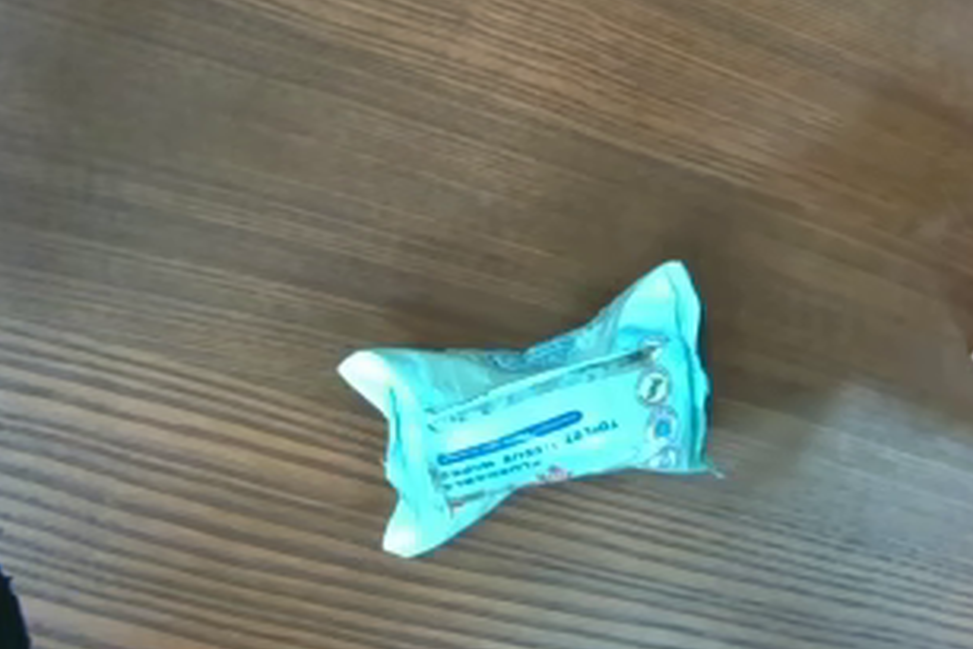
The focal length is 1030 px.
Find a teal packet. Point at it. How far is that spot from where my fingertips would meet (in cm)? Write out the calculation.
Where the fingertips would meet: pixel (530, 613), depth ≈ 9.5 cm
Teal packet: pixel (537, 413), depth ≈ 33.2 cm
Ahead = object depth - fingertip depth = 33.2 - 9.5 = 23.7 cm
Right of the fingertips ≈ 0.0 cm
Down from the fingertips ≈ 1.9 cm
Distance = √(ahead² + right² + down²) = √(23.7² + 0.0² + 1.9²) = 23.8 cm
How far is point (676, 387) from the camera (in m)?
0.347
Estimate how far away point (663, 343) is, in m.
0.343
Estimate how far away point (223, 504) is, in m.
0.355
